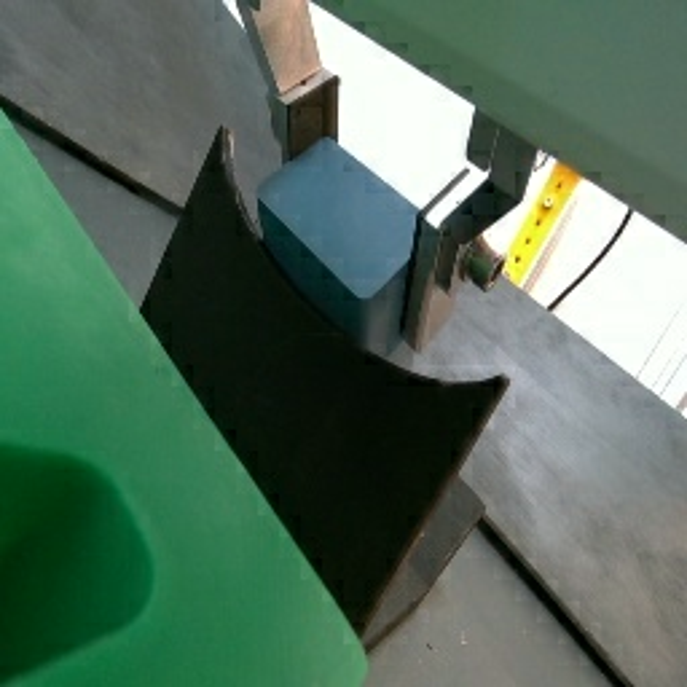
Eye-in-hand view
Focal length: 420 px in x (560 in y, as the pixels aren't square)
I'd like to know the distance between the spot at pixel 360,535 and the block at 328,237.
=> 6.0 centimeters
Do you think the spot at pixel 360,535 or the spot at pixel 685,256 is closer to the camera?
=> the spot at pixel 360,535
depth from camera for the block at 328,237
=> 11.8 centimeters
How far is the spot at pixel 154,218 from me, looking through this camera?
=> 33.6 centimeters
From the camera's viewpoint, is the spot at pixel 650,470 closer in than the spot at pixel 564,653?
=> no
Depth to the spot at pixel 328,250, please.
=> 11.6 centimeters
For this image, determine the depth of the spot at pixel 401,422.
=> 10.3 centimeters
